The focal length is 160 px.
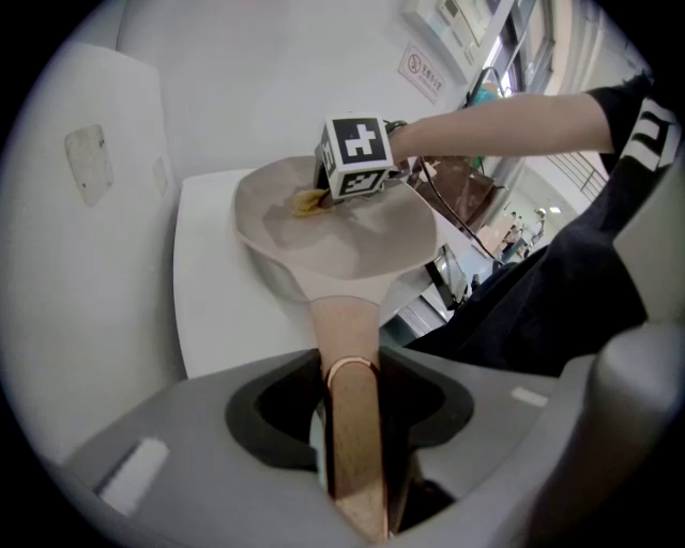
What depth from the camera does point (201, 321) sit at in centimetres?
12.2

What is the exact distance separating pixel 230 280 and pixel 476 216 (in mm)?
815

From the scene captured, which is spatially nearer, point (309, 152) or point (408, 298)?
point (408, 298)

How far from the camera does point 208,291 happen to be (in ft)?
0.47

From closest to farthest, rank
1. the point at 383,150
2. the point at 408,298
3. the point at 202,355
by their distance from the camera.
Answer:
the point at 202,355, the point at 383,150, the point at 408,298

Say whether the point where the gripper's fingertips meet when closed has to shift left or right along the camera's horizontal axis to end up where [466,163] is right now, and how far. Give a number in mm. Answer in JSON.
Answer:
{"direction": "right", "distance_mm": 507}

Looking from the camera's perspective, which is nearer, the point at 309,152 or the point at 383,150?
the point at 383,150

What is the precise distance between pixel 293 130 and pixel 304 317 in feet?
1.40

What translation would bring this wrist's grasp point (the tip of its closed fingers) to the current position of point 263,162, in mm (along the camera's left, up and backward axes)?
(203, 326, -218)

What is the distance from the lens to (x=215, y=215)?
0.20 metres

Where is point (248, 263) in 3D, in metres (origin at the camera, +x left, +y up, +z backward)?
(0.115, 0.012, -0.180)

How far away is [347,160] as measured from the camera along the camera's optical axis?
14.5 centimetres

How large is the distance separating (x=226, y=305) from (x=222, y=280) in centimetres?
3.2

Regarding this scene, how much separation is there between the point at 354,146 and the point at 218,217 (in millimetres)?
215

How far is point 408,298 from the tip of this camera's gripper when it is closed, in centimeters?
14.6

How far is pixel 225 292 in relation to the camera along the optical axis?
0.15m

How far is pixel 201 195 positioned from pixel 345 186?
0.849 feet

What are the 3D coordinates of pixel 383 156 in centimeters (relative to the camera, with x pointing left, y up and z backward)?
(-4.4, 12.7, -15.2)

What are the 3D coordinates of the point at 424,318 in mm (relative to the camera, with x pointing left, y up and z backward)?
(-468, -262, -865)

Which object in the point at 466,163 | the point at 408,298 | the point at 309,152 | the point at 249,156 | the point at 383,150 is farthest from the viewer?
the point at 466,163

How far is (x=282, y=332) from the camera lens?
14.8 centimetres

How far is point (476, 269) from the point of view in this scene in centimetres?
202.5

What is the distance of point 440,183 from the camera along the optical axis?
57.2cm

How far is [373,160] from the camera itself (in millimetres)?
150

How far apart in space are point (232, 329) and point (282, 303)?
0.06 meters

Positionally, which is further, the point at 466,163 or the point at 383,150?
the point at 466,163
